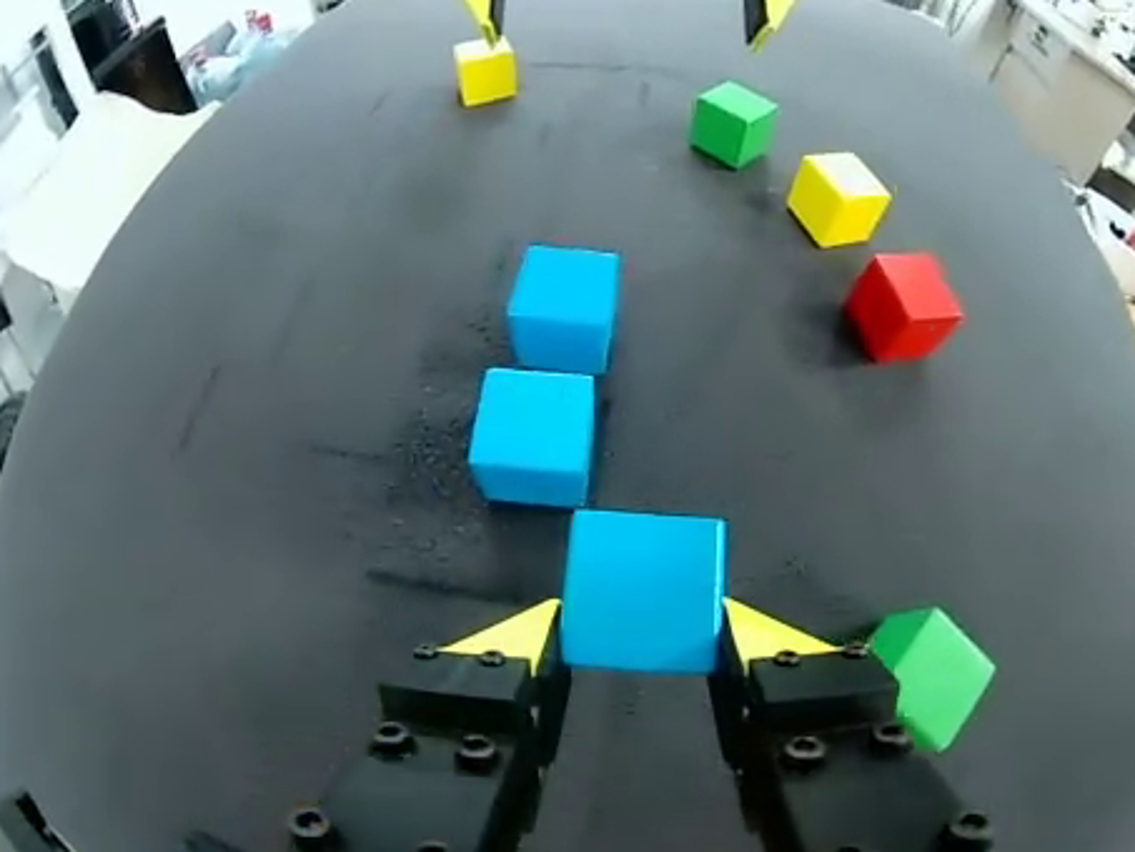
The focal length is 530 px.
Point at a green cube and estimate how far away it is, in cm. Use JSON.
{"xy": [732, 119], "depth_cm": 21.8}
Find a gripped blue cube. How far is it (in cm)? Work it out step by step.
Location: (645, 572)
Edges: (565, 587), (722, 598)
Apparent size = sqrt((722 - 565)^2 + (598 - 587)^2) = 157 px
Actual size: about 2.9 cm
Distance from the camera = focal length * actual size / apparent size = 530 * 2.9 / 157 = 9.8 cm
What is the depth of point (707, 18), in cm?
34.5
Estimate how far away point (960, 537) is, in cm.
16.1
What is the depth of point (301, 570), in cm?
13.8
